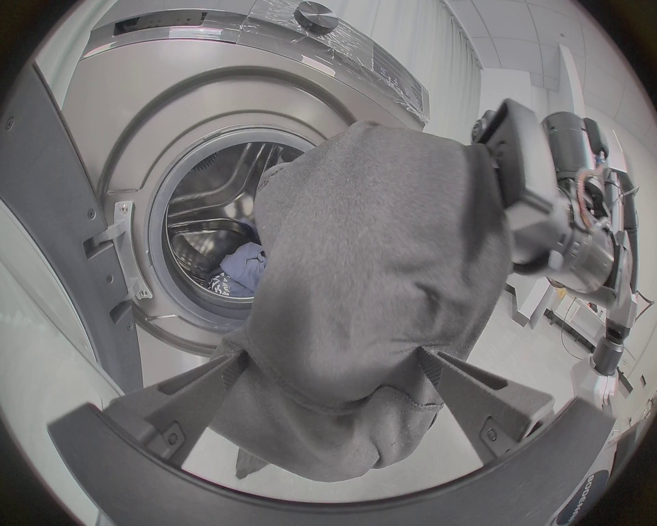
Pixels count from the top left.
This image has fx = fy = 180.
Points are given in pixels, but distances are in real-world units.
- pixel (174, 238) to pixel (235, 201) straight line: 20.9 cm
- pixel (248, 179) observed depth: 42.9 cm
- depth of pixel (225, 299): 31.9 cm
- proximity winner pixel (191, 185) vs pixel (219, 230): pixel (191, 185)
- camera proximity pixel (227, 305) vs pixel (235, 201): pixel (227, 305)
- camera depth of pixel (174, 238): 39.8 cm
